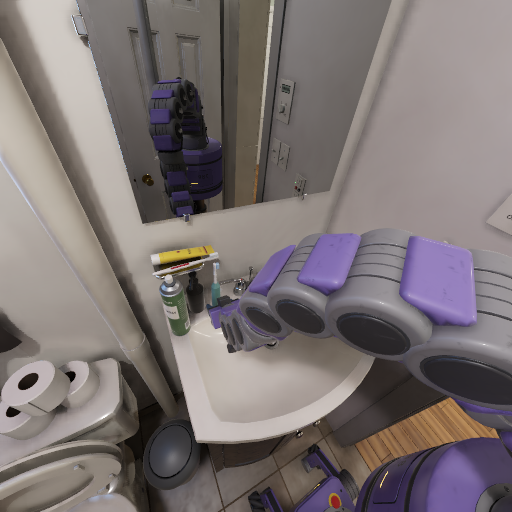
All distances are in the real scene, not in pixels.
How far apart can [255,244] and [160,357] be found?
2.253 ft

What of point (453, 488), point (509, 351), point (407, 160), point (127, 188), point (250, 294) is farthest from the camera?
point (407, 160)

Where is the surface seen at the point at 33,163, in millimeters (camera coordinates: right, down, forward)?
(-346, -144, 355)

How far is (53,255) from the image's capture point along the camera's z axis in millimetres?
541

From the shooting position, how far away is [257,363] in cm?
78.3

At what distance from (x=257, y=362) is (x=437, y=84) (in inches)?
35.65

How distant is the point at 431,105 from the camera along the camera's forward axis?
548mm

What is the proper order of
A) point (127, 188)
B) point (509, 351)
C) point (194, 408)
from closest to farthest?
1. point (509, 351)
2. point (127, 188)
3. point (194, 408)

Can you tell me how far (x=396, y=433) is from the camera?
137.2cm

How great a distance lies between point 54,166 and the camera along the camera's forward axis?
38.1 centimetres

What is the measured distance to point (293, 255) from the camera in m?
0.263

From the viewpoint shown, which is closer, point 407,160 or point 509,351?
point 509,351

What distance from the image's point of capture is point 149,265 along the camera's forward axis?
68.3 cm

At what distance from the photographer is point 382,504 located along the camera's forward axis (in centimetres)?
39.2

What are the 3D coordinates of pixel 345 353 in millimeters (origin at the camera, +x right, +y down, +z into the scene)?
(302, 329, 771)

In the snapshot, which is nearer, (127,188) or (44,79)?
(44,79)

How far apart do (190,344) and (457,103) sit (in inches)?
35.81

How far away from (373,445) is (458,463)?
1315 millimetres

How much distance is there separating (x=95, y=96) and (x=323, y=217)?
0.766 m

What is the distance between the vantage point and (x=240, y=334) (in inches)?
15.15

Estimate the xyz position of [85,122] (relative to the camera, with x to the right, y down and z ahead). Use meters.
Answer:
(-0.312, -0.244, 0.418)

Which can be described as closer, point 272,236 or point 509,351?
point 509,351

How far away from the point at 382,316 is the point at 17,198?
0.639 meters
